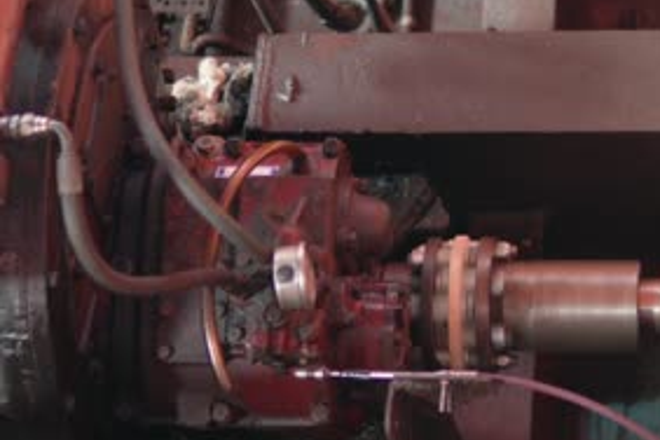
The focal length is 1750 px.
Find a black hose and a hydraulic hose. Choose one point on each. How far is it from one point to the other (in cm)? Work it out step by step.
Black hose: at (150, 120), depth ≈ 237.7 cm
Hydraulic hose: at (216, 251), depth ≈ 255.0 cm
Gap across the image ≈ 19.3 cm
Depth gap = 255.0 - 237.7 = 17.3 cm
Total distance = sqrt(gap across the image^2 + depth gap^2) = sqrt(19.3^2 + 17.3^2) = 25.9 cm
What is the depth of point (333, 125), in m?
2.79
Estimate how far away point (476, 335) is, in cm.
257.8
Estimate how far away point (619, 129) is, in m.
2.73
